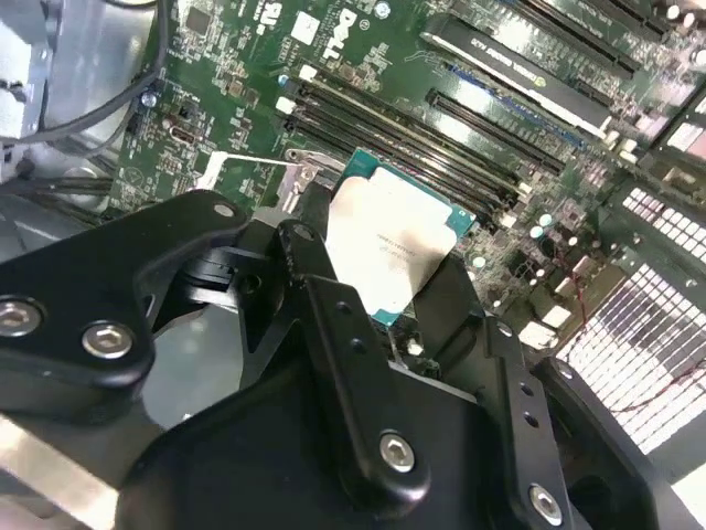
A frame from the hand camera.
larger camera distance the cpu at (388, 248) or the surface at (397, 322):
surface at (397, 322)
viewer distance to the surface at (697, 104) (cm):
24.5
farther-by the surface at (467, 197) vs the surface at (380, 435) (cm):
21.5
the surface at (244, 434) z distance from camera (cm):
6.2
